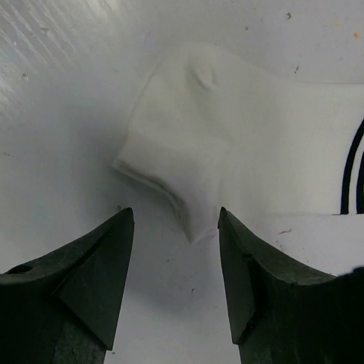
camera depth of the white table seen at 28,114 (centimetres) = 12.6
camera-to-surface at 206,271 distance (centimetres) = 18.3
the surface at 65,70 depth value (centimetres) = 12.3
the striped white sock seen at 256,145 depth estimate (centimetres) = 16.1
